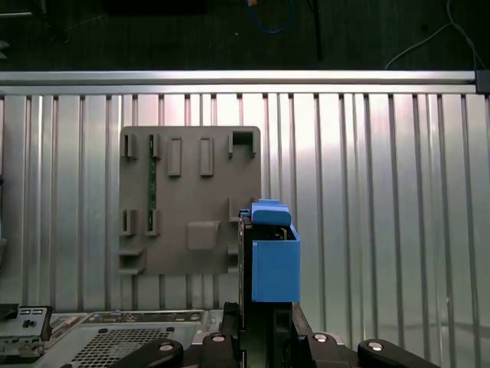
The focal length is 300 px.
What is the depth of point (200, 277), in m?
0.446
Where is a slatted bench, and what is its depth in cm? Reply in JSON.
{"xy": [383, 231], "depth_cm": 46.1}
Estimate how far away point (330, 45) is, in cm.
131.0
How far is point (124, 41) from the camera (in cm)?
127.5
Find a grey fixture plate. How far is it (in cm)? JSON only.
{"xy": [192, 199], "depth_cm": 44.2}
